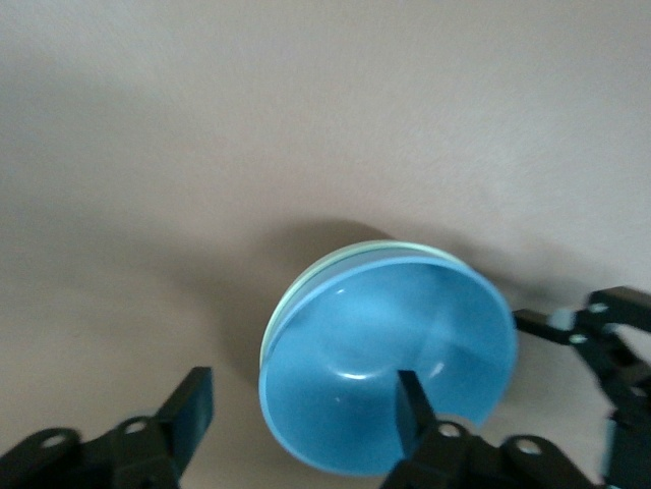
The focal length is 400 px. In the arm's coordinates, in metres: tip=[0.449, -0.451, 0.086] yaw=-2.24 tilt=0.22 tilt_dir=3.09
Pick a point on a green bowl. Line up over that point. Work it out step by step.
Green bowl: pixel (306, 284)
Spot straight below the gripper: (296, 330)
Gap right in the image ≈ 0.004 m
Gap up in the image ≈ 0.042 m
Image right, in the arm's axes = (cos(yaw), sin(yaw)) = (cos(-2.24), sin(-2.24)) = (-0.620, -0.784)
Image up, in the arm's axes = (-sin(yaw), cos(yaw)) = (0.784, -0.620)
Move = gap right × image right + gap up × image up = 0.004 × (-0.620, -0.784) + 0.042 × (0.784, -0.620) = (0.030, -0.029) m
Goal = tip + move = (0.449, -0.451) + (0.030, -0.029) = (0.479, -0.480) m
Distance to move = √(0.030² + (-0.029)²) = 0.042 m
Lined up before moving (within 0.02 m)? 0.042 ≥ 0.02, so no
